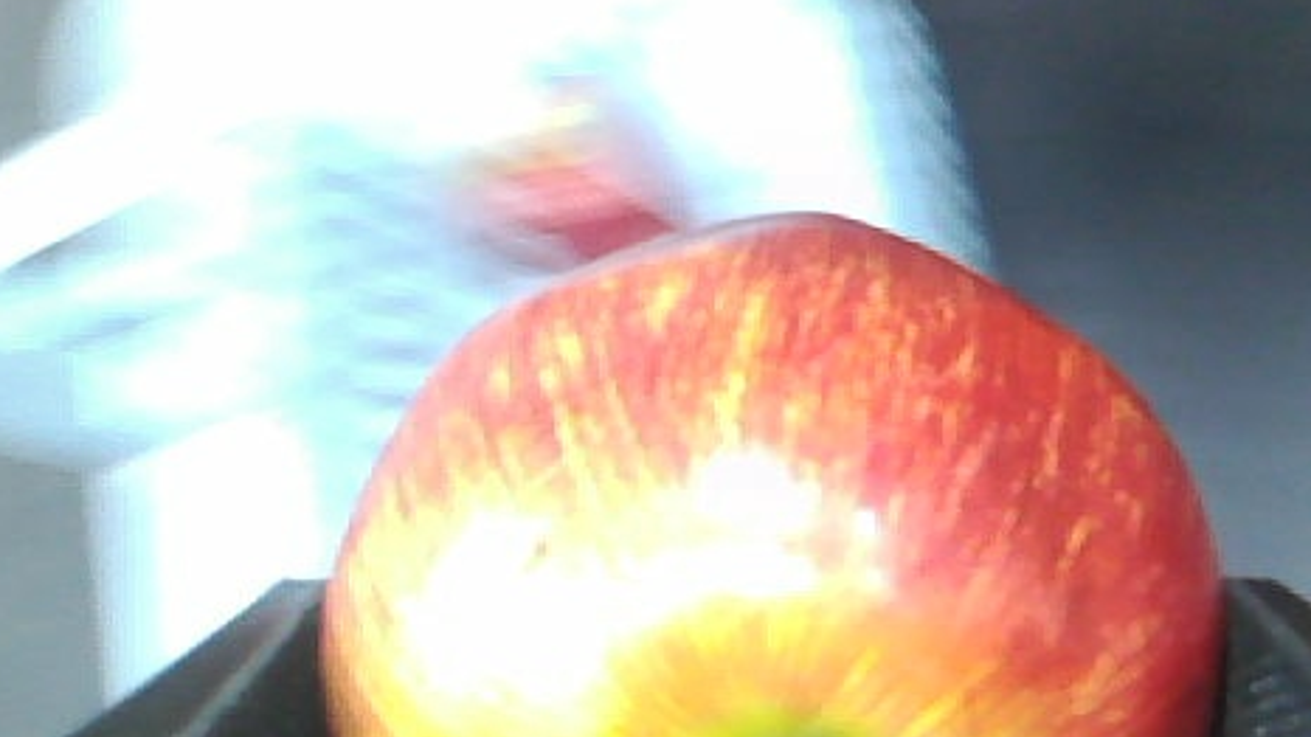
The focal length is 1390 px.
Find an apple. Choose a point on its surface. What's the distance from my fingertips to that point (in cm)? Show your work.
Where the fingertips would meet: pixel (770, 685), depth ≈ 12.0 cm
Apple: pixel (772, 617), depth ≈ 9.9 cm
Ahead = object depth - fingertip depth = 9.9 - 12.0 = -2.1 cm
Right of the fingertips ≈ 0.0 cm
Down from the fingertips ≈ -1.0 cm
Total distance = √(ahead² + right² + down²) = √((-2.1)² + 0.0² + (-1.0)²) = 2.3 cm
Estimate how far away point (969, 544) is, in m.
0.102
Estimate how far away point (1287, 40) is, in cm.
42.3
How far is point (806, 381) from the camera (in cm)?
10.7
